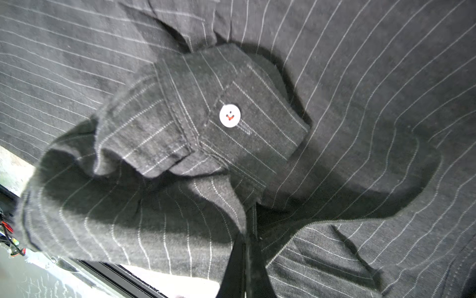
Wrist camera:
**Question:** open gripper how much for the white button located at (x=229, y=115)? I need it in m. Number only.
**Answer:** 0.012

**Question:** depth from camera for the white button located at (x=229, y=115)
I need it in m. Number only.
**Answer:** 0.092

